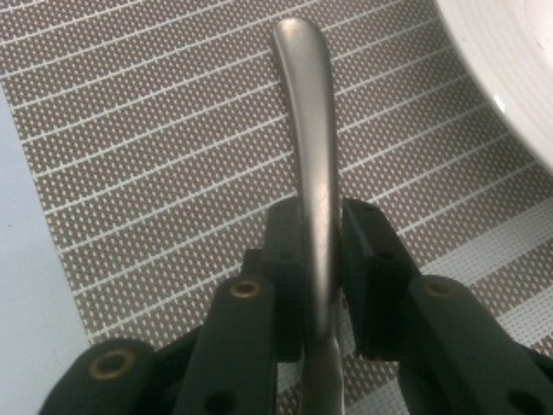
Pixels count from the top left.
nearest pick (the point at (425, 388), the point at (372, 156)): point at (425, 388)
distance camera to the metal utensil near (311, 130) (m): 0.11
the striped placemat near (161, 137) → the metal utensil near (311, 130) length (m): 0.05
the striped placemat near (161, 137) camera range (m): 0.12
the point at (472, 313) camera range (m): 0.06
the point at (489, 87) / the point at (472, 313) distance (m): 0.06
